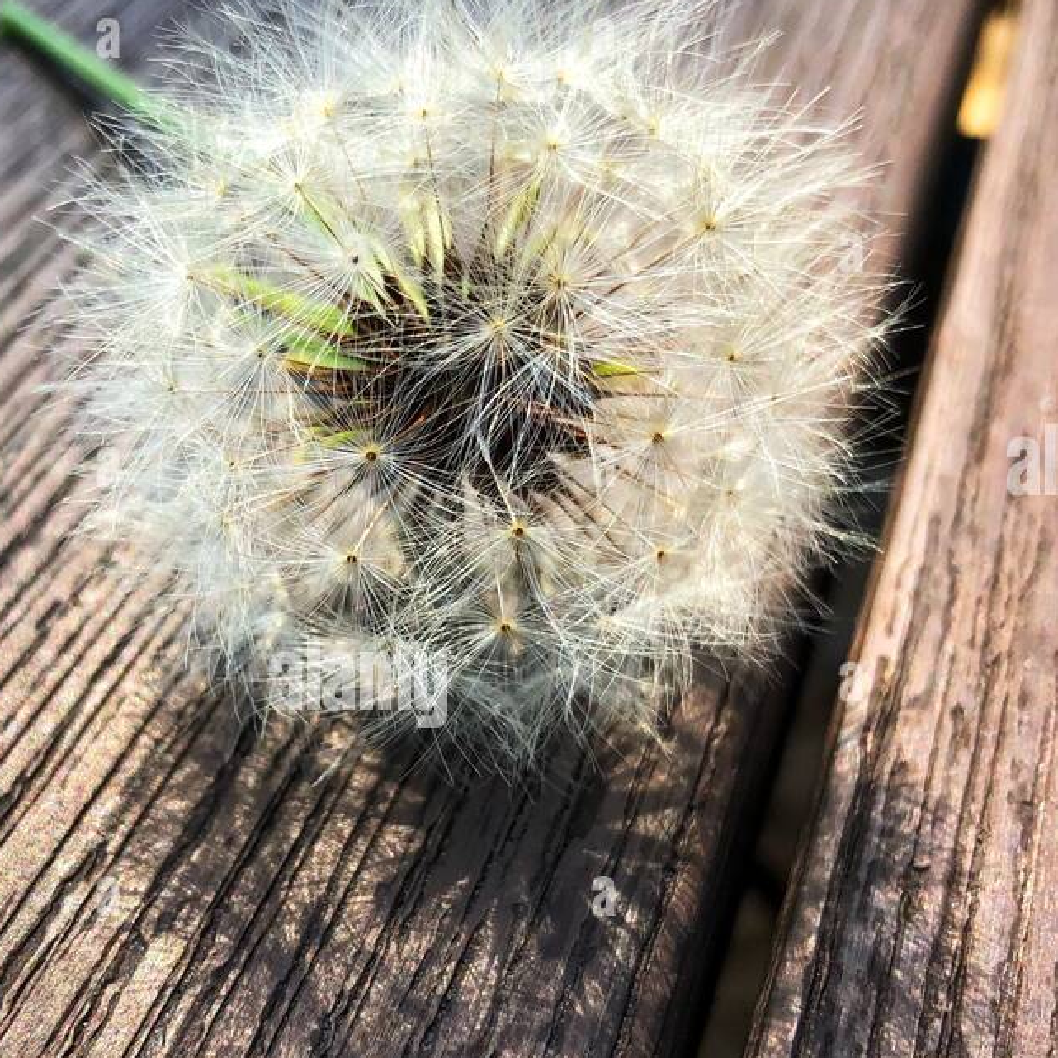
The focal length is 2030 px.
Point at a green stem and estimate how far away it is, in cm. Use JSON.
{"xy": [81, 61], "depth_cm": 13.9}
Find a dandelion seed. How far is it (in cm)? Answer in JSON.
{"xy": [474, 337], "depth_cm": 10.1}
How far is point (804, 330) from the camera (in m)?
0.10
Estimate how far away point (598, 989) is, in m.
0.09
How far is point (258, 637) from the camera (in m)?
0.10
